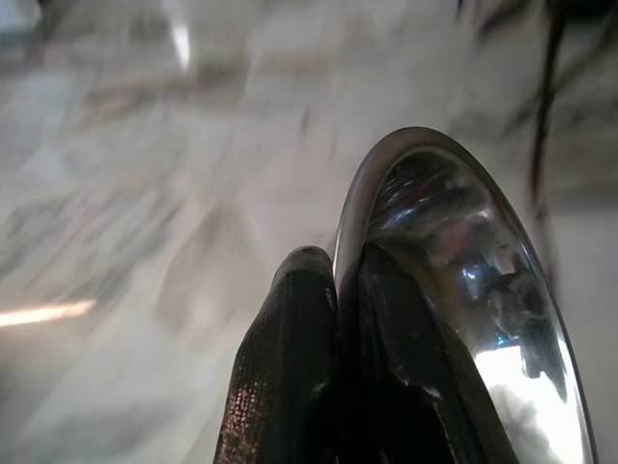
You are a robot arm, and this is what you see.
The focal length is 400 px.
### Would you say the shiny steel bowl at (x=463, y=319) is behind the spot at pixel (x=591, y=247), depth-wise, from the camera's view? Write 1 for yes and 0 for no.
0

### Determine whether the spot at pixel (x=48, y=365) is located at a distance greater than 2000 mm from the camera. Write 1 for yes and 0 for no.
0

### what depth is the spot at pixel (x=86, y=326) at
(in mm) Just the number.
891

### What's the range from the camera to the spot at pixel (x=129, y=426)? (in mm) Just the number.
793

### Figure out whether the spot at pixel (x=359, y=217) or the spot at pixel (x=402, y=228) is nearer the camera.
spot at pixel (x=359, y=217)

